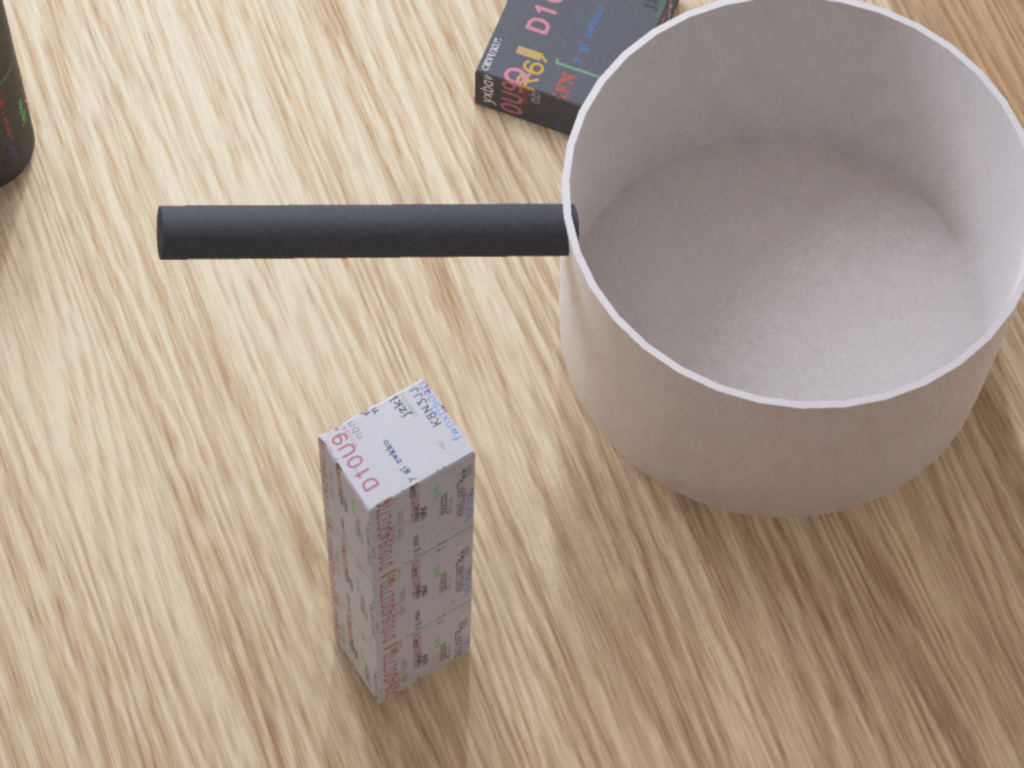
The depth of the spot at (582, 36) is 1.3 m.
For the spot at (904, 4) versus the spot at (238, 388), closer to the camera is the spot at (238, 388).
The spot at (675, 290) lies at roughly 1.3 m from the camera.
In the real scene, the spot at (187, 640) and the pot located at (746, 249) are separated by 0.3 m, point to point.
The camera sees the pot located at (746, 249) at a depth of 1.3 m.
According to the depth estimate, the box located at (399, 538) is 1.1 m from the camera.
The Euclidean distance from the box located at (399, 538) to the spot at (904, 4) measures 1.4 m.
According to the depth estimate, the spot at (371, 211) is 1.2 m from the camera.
